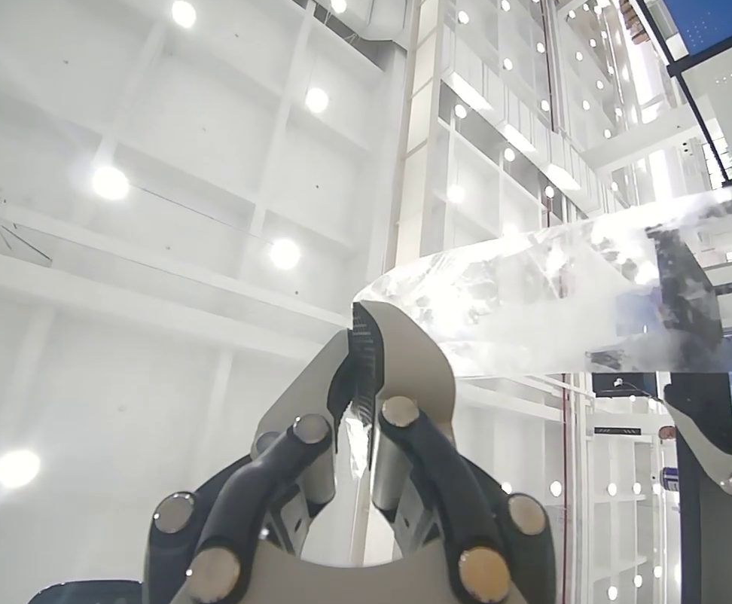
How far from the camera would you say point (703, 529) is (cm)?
44 cm from the camera.
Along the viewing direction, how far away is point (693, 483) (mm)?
It's 472 mm away.
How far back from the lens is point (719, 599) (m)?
The camera is 0.45 m from point (719, 599).
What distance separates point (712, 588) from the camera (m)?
Close to 0.44 m.
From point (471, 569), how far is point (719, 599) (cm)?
Estimated: 72 cm.
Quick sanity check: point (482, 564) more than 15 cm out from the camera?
no
